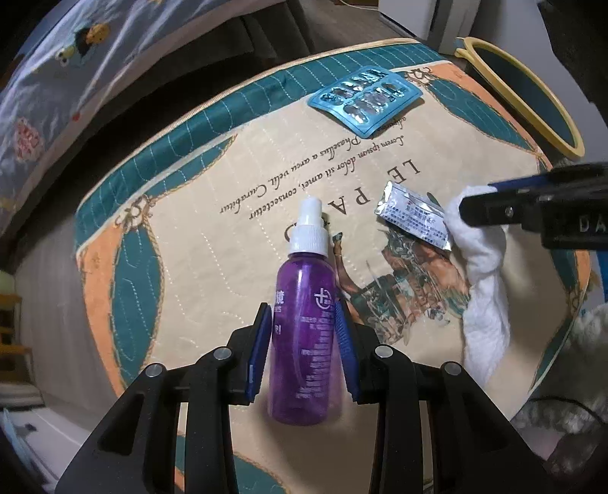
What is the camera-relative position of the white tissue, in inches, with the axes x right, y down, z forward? (4.3, 1.8, 4.1)
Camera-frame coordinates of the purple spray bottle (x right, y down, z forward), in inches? (0.0, 1.4, 4.0)
